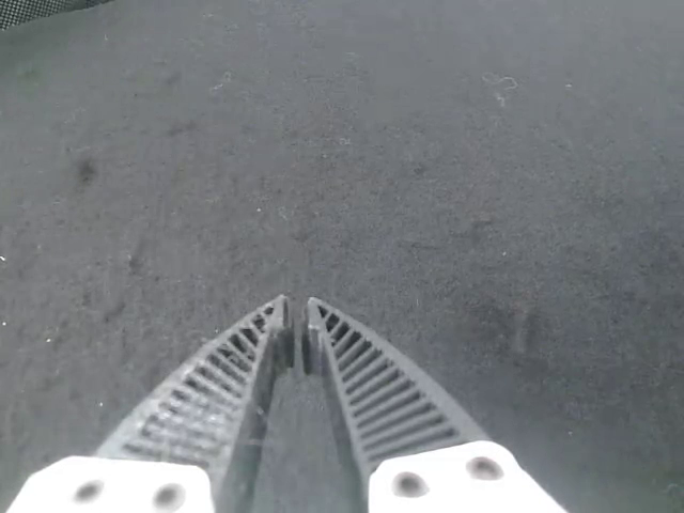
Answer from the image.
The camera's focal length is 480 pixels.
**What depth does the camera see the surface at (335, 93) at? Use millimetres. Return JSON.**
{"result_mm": 283}

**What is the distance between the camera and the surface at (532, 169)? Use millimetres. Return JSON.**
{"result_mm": 242}

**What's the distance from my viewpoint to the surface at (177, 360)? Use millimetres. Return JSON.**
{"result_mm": 220}

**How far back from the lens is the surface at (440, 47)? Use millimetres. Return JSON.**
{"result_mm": 288}

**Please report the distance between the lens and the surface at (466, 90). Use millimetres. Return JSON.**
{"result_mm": 271}

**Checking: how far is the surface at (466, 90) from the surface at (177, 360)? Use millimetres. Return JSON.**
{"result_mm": 206}

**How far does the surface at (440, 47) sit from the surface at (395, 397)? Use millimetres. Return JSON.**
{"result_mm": 248}

